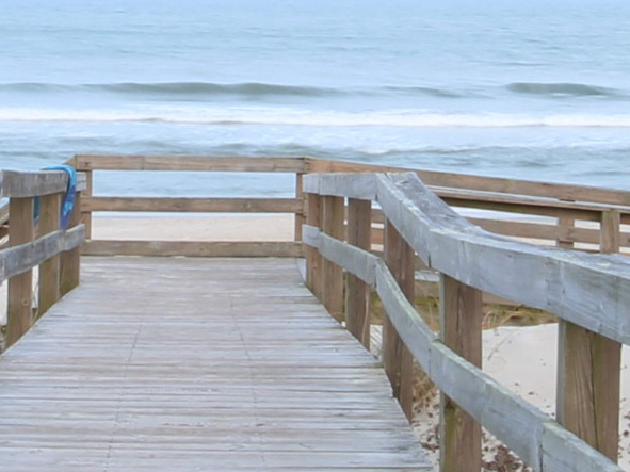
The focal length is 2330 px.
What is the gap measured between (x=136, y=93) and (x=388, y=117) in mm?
6439

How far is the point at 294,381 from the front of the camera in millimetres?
5516

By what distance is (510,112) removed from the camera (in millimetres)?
38325

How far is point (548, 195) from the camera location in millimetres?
10596

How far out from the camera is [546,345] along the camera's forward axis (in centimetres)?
763

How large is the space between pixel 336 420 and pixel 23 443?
2.28 ft

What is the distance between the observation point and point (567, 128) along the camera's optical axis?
114ft

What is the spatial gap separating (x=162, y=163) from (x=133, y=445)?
16.2ft

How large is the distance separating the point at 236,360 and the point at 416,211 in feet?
3.94

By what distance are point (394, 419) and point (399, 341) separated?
57 cm

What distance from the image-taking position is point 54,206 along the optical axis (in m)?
8.66

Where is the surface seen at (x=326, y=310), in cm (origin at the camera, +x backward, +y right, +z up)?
(-725, 3, -23)

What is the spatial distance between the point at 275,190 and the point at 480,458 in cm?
1779

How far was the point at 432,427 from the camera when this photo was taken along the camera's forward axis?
242 inches

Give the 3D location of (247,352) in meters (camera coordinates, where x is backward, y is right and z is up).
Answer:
(-6.09, -0.18, -0.30)

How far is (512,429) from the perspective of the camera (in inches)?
135

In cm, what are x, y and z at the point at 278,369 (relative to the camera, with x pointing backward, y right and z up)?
(-575, -9, -33)

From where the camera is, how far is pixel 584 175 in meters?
26.3
